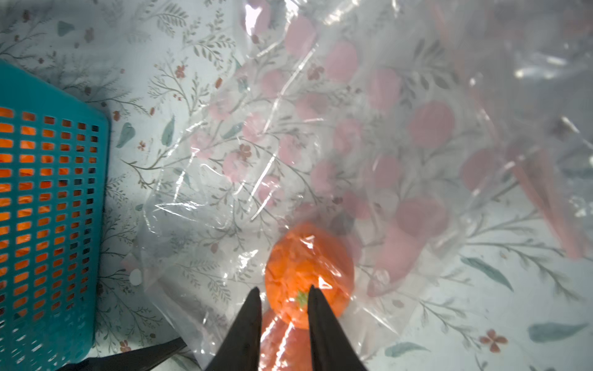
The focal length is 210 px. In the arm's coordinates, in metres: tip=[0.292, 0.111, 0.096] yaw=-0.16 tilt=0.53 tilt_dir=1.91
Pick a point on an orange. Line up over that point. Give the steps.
Orange: at (308, 270)
Where the gripper would land: (308, 261)
Offset right in the picture ≈ 0.000 m
Offset up in the picture ≈ -0.005 m
Picture right, in the arm's axes = (cos(yaw), sin(yaw)) = (cos(-0.16), sin(-0.16)) = (0.987, -0.159)
Picture up, in the arm's axes = (-sin(yaw), cos(yaw)) = (0.159, 0.987)
Move = offset right × picture right + offset up × picture up = 0.000 × (0.987, -0.159) + (-0.005) × (0.159, 0.987) = (-0.001, -0.005) m
Goal = tip + move = (0.292, 0.111) + (-0.001, -0.005) = (0.291, 0.106) m
Distance to move = √((-0.001)² + (-0.005)²) = 0.005 m
Already lined up (within 0.02 m)? 0.005 < 0.02, so yes
